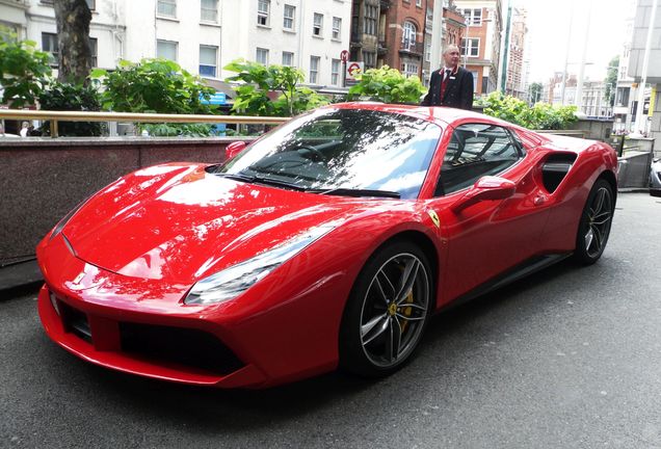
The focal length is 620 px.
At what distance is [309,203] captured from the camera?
3.04m

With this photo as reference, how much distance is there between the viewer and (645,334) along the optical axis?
383cm

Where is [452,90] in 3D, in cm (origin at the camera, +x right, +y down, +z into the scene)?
(144, -157, 731)

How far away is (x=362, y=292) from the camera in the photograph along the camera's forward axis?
272 cm

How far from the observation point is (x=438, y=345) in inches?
138

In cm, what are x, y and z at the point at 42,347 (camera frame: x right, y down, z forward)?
(-150, 64, 322)

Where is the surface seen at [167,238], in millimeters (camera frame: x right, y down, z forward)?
(-727, 63, 2777)

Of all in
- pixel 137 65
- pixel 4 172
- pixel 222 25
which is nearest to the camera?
pixel 4 172

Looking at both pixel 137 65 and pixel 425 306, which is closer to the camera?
pixel 425 306

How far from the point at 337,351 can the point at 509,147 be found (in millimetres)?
2257

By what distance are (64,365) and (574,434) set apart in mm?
2346

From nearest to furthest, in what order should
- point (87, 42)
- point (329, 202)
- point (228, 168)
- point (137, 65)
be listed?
point (329, 202) < point (228, 168) < point (137, 65) < point (87, 42)

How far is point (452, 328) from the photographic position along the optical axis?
12.3 ft

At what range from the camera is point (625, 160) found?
633 inches

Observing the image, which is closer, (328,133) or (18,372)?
(18,372)

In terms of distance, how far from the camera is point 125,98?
6828 millimetres

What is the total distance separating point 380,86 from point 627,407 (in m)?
7.40

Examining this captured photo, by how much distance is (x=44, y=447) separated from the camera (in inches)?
91.4

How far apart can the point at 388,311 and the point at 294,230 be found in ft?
2.05

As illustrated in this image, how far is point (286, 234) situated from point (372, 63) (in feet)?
158

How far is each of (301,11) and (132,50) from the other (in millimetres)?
12497

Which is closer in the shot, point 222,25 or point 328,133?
point 328,133

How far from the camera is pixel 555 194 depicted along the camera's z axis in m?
4.43
